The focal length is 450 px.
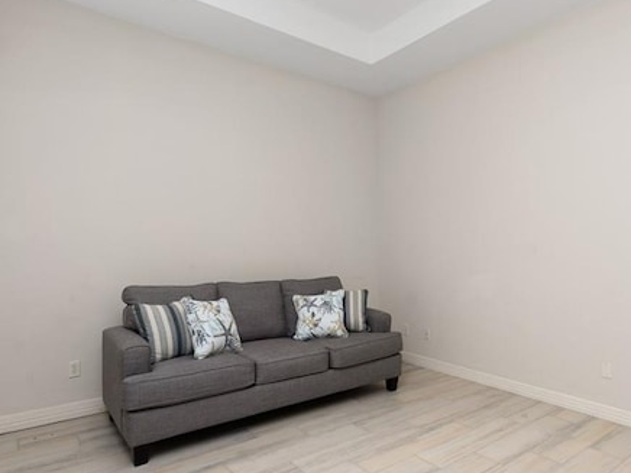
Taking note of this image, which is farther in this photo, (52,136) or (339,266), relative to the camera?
(339,266)

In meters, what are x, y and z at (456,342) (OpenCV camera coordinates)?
(1.32, 0.98, 4.00)

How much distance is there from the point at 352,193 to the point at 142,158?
2110 millimetres

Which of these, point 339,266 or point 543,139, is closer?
point 543,139

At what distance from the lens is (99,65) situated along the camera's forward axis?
11.3 ft

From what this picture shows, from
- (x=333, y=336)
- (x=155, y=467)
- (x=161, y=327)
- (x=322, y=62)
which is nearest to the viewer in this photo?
(x=155, y=467)

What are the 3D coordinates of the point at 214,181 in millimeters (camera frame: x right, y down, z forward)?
(-836, -463, 3921)

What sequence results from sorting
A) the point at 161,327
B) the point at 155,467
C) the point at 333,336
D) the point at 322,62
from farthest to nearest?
the point at 322,62
the point at 333,336
the point at 161,327
the point at 155,467

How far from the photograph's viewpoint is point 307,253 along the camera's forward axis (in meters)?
4.46

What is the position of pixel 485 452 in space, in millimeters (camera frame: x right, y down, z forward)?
(997, 1260, 2482)

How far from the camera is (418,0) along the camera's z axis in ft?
11.7

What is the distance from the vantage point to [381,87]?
4705mm

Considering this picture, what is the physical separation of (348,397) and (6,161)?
289cm

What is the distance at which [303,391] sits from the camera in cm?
309

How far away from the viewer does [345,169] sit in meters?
4.76

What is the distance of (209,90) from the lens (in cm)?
392

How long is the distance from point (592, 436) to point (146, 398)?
106 inches

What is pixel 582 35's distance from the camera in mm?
3078

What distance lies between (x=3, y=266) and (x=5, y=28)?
60.9 inches

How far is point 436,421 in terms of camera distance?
296cm

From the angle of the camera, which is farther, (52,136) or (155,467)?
(52,136)

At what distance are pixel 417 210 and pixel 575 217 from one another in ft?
5.36

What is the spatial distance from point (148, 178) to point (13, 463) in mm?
2013
